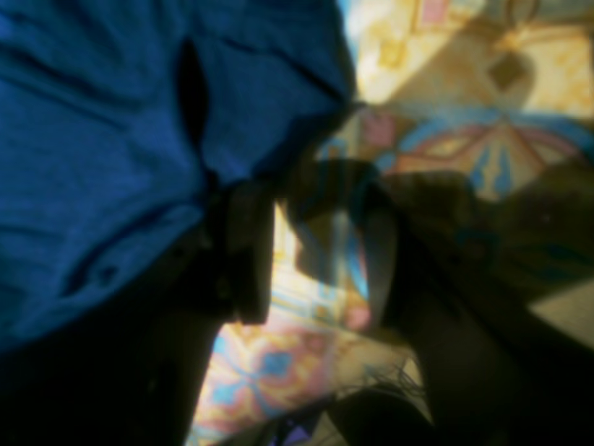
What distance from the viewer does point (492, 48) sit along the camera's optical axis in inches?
3.59

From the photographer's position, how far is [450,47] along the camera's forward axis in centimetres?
9.5

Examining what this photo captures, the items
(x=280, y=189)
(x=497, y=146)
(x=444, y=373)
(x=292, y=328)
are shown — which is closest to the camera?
(x=444, y=373)

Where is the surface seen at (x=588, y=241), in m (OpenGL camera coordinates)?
(0.085, -0.006, -0.095)

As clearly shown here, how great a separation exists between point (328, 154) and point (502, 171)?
0.172 feet

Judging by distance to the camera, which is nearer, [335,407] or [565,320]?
[565,320]

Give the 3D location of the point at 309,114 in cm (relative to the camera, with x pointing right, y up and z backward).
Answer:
(0.4, 3.4, -10.7)

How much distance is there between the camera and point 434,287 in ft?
0.236

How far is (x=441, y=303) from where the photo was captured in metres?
0.069

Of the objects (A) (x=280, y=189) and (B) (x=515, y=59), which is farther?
(A) (x=280, y=189)

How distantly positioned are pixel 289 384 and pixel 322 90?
13.0cm

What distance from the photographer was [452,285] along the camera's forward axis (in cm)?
6.8

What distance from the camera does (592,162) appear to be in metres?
0.089

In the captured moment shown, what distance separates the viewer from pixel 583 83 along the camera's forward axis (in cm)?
8.5

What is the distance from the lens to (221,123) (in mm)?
122

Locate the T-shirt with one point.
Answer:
(41, 154)

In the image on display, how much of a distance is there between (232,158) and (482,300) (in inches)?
3.59

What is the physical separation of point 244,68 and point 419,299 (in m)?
0.089
